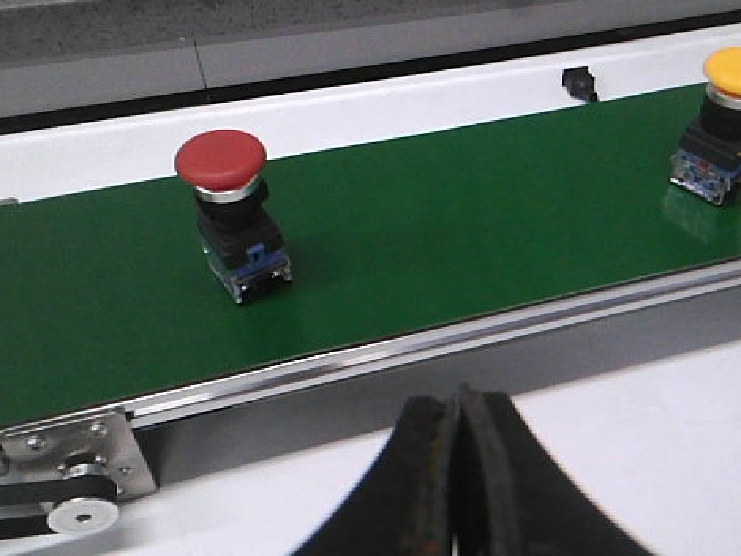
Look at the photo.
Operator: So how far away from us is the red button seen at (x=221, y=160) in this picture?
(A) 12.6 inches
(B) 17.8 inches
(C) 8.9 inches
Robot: (A) 12.6 inches
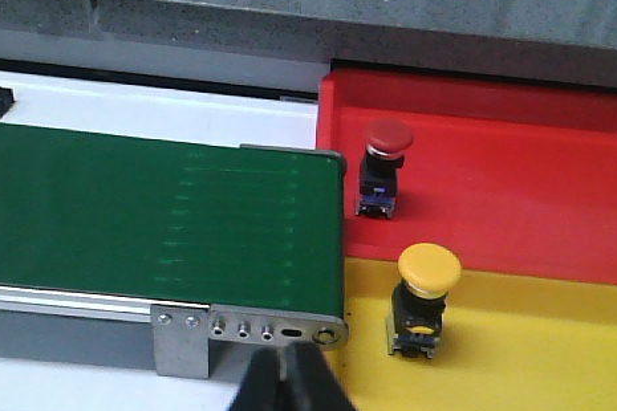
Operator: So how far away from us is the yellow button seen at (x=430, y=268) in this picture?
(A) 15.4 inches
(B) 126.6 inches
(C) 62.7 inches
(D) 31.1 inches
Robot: (A) 15.4 inches
